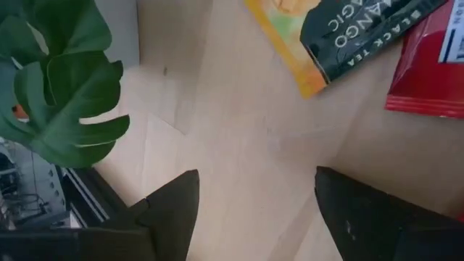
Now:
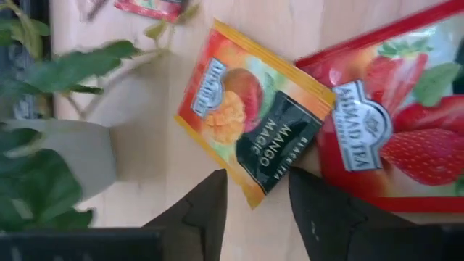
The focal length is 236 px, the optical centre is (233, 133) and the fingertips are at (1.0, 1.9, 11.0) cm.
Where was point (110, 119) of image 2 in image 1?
out of view
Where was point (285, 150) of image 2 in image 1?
[376, 29]
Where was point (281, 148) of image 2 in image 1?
[372, 26]
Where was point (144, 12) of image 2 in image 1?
out of view
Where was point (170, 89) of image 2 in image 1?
out of view
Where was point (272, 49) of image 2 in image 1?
out of view
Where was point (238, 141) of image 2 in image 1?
[311, 12]
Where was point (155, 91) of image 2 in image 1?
out of view
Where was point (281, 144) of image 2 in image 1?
[375, 19]
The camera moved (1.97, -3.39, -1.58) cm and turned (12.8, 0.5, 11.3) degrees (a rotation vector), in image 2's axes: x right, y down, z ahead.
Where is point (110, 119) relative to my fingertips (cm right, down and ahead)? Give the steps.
In image 1: out of view, so can't triangulate
Depth by eye ≈ 19.0 cm
Right of the camera = (x - centre x) * depth / focal length = (110 - 233) * 19.0 / 236 = -9.9 cm
Down from the camera = (y - centre y) * depth / focal length = (119 - 133) * 19.0 / 236 = -1.1 cm
Offset = (right, down, depth) - fingertips = (-9.9, -1.1, 19.0) - (1.0, 1.9, 11.0) = (-10.9, -3.0, 8.0) cm
If I closed now, would that point be between the fingertips? no
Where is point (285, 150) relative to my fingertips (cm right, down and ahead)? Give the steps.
In image 1: (376, 29)
Lens distortion: small
With the camera's turn undone = (376, 29) rotated by (-12.8, -0.5, -11.3) degrees = (346, 64)
Shift in y = 64 - 150 = -86 px
Pixels from centre = 64 - 133 = -69 px
Depth = (focal length * move down - pixels from centre * move ahead) / shift = (236 * (-3.39) - (-69) * (-1.58)) / (-86) = (-800.04 - 109.02) / (-86) = -909.06 / (-86) = 10.6 cm
Right of the camera = (x - centre x) * depth / focal length = (285 - 233) * 10.6 / 236 = 2.3 cm
Down from the camera = (y - centre y) * depth / focal length = (150 - 133) * 10.6 / 236 = 0.8 cm
Offset = (right, down, depth) - fingertips = (2.3, 0.8, 10.6) - (1.0, 1.9, 11.0) = (1.3, -1.1, -0.4) cm
If I closed now, would that point be between the fingertips? maybe
